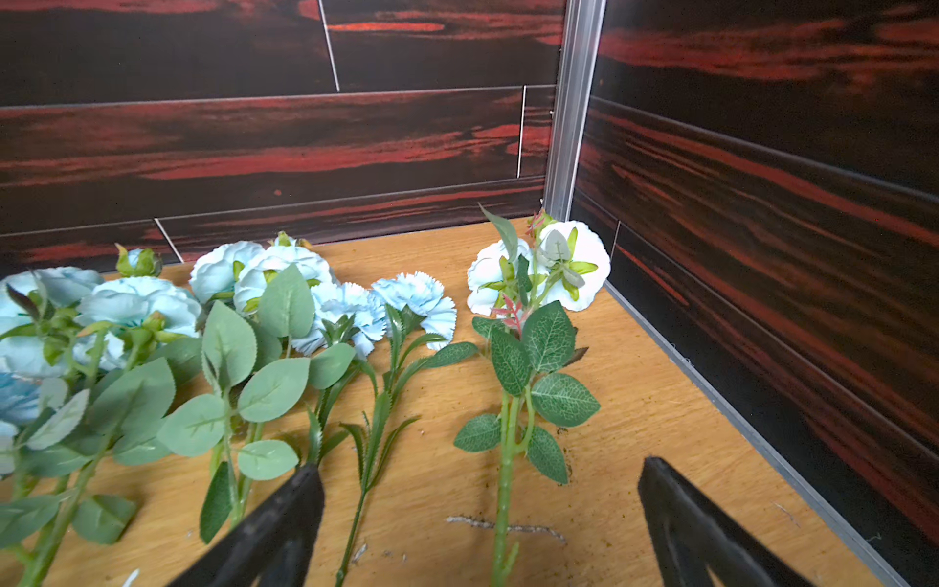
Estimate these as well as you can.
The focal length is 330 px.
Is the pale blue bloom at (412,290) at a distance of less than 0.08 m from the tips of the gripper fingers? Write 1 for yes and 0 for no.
0
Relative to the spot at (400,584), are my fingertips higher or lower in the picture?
higher
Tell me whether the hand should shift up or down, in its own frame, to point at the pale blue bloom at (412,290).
down
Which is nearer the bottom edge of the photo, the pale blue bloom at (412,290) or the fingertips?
the fingertips
